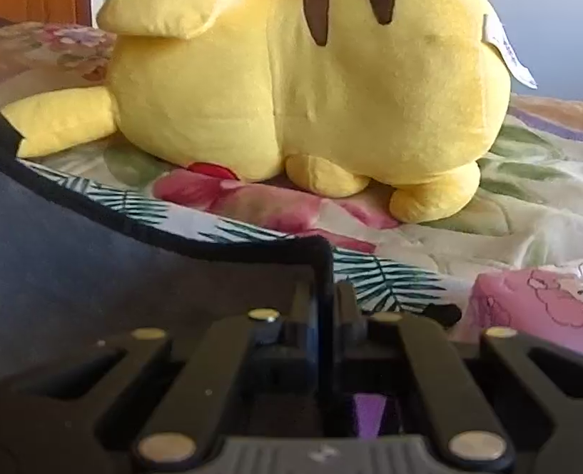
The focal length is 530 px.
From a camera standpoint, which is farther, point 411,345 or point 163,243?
point 163,243

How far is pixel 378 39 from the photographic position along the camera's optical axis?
37.6 centimetres

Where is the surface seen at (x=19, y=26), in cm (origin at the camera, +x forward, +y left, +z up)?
(78.1, 48.2, 34.8)

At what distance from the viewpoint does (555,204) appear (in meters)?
0.43

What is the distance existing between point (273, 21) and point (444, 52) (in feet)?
0.48

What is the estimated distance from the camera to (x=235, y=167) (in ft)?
1.46

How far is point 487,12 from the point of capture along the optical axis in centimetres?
37.1

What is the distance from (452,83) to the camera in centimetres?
36.1

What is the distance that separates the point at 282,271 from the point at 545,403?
0.360ft

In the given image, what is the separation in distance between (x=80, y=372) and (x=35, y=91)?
0.63m

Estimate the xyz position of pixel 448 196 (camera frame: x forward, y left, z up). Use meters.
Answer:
(0.410, -0.126, 0.031)

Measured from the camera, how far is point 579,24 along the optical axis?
1.10 metres

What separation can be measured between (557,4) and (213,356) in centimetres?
135.1

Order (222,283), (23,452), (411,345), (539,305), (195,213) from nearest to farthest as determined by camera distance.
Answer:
(23,452) → (411,345) → (222,283) → (539,305) → (195,213)

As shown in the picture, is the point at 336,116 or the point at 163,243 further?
the point at 336,116

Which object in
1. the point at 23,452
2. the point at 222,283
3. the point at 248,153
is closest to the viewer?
the point at 23,452

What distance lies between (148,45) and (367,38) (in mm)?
186

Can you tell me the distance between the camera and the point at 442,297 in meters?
0.31

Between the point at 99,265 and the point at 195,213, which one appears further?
the point at 195,213

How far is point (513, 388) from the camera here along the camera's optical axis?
0.234ft

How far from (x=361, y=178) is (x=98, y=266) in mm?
290

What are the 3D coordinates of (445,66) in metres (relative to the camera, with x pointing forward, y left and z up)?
(0.359, -0.112, 0.123)

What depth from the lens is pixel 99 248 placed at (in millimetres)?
189
